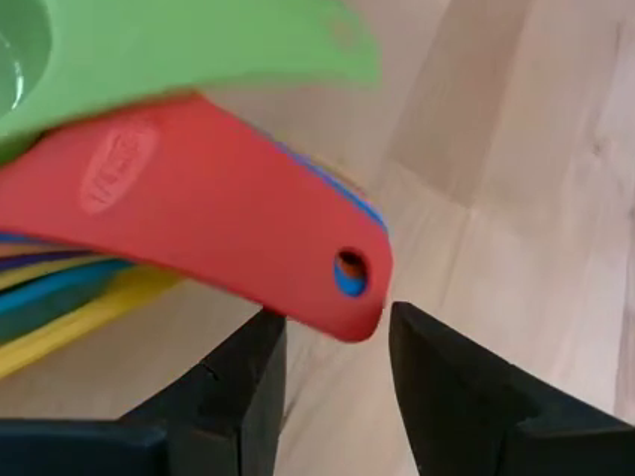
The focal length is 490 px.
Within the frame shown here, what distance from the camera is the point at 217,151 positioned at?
0.095 m

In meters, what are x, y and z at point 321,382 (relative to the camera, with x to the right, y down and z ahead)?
(0.001, 0.050, 0.166)

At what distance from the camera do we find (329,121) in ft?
0.676

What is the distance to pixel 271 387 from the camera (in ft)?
0.256

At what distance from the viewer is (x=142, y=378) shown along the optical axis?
0.143 meters

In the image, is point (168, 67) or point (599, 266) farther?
point (599, 266)

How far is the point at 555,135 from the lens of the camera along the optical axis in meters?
0.264

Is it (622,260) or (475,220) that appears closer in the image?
(475,220)

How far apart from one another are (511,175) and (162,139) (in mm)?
194

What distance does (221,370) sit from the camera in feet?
0.232

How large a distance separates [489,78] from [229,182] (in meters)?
0.209

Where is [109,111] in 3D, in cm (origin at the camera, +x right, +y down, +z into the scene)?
(-3.8, -2.3, 8.7)

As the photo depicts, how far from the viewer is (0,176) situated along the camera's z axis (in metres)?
0.077

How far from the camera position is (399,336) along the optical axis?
0.096m

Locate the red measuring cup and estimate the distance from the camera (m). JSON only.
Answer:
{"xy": [199, 203], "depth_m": 0.091}

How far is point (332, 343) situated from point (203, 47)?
0.111 meters
